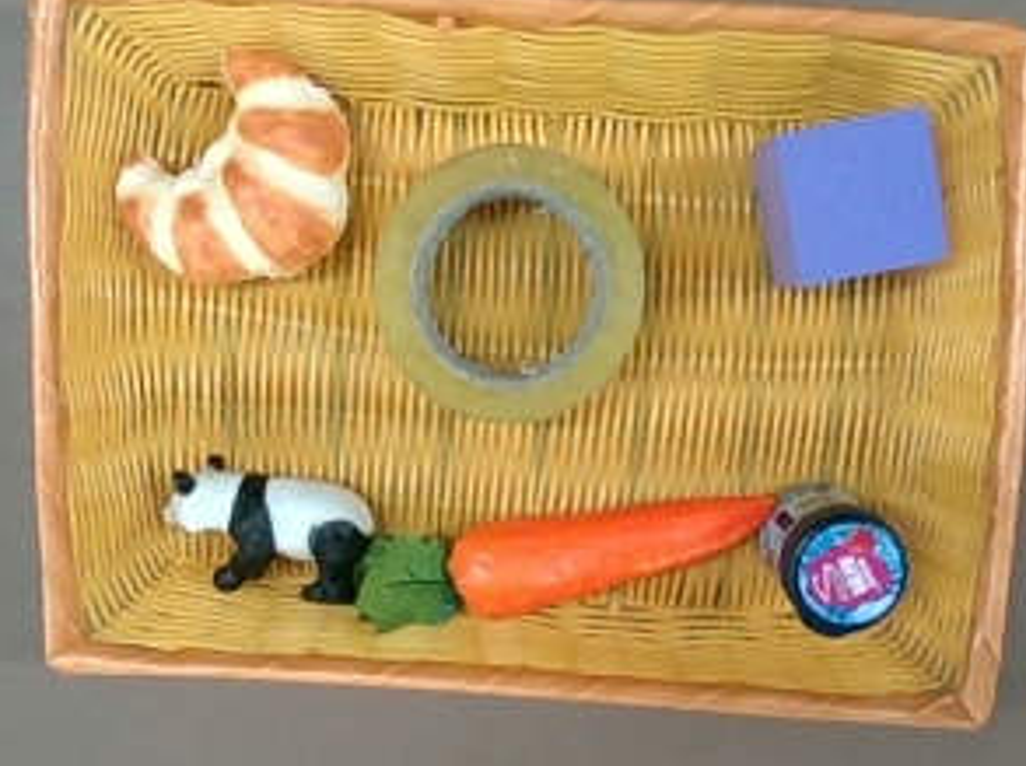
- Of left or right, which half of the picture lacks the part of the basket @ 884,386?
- left
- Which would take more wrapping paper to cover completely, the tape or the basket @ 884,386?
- the basket
